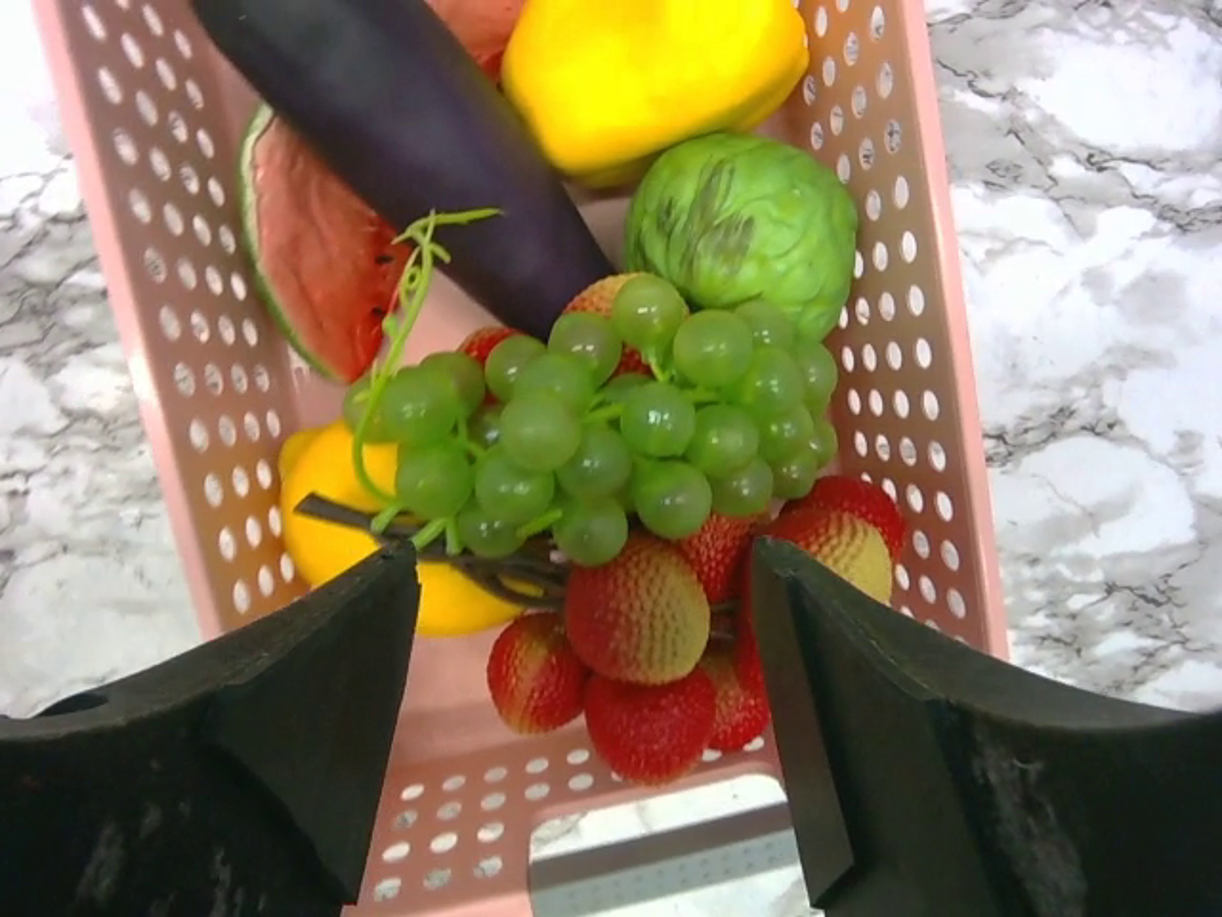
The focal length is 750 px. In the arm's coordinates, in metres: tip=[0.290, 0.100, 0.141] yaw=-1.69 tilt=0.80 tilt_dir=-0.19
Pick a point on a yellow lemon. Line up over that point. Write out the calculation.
Yellow lemon: at (316, 457)
Where the gripper would land: (583, 537)
Gap right in the picture ≈ -0.075 m
Gap up in the picture ≈ 0.018 m
Picture right, in the arm's axes = (cos(yaw), sin(yaw)) = (cos(-1.69), sin(-1.69)) = (-0.119, -0.993)
Picture up, in the arm's axes = (-sin(yaw), cos(yaw)) = (0.993, -0.119)
Move = gap right × picture right + gap up × picture up = -0.075 × (-0.119, -0.993) + 0.018 × (0.993, -0.119) = (0.027, 0.072) m
Target = tip + move = (0.290, 0.100) + (0.027, 0.072) = (0.317, 0.172) m
Distance to move = √(0.027² + 0.072²) = 0.077 m
Lined up already (within 0.02 m)? 0.077 ≥ 0.02, so no
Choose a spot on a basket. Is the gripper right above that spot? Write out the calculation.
Basket: at (155, 104)
Where the gripper would land: (583, 537)
Gap right in the picture ≈ -0.116 m
Gap up in the picture ≈ 0.117 m
Picture right, in the arm's axes = (cos(yaw), sin(yaw)) = (cos(-1.69), sin(-1.69)) = (-0.119, -0.993)
Picture up, in the arm's axes = (-sin(yaw), cos(yaw)) = (0.993, -0.119)
Move = gap right × picture right + gap up × picture up = -0.116 × (-0.119, -0.993) + 0.117 × (0.993, -0.119) = (0.130, 0.101) m
Target = tip + move = (0.290, 0.100) + (0.130, 0.101) = (0.420, 0.201) m
Distance to move = √(0.130² + 0.101²) = 0.165 m
Lined up (within 0.02 m)? 0.165 ≥ 0.02, so no
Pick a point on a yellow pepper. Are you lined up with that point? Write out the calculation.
Yellow pepper: at (613, 81)
Where the gripper would land: (583, 537)
Gap right in the picture ≈ 0.012 m
Gap up in the picture ≈ 0.122 m
Picture right, in the arm's axes = (cos(yaw), sin(yaw)) = (cos(-1.69), sin(-1.69)) = (-0.119, -0.993)
Picture up, in the arm's axes = (-sin(yaw), cos(yaw)) = (0.993, -0.119)
Move = gap right × picture right + gap up × picture up = 0.012 × (-0.119, -0.993) + 0.122 × (0.993, -0.119) = (0.120, -0.026) m
Target = tip + move = (0.290, 0.100) + (0.120, -0.026) = (0.410, 0.074) m
Distance to move = √(0.120² + (-0.026)²) = 0.123 m
Lined up (within 0.02 m)? 0.123 ≥ 0.02, so no
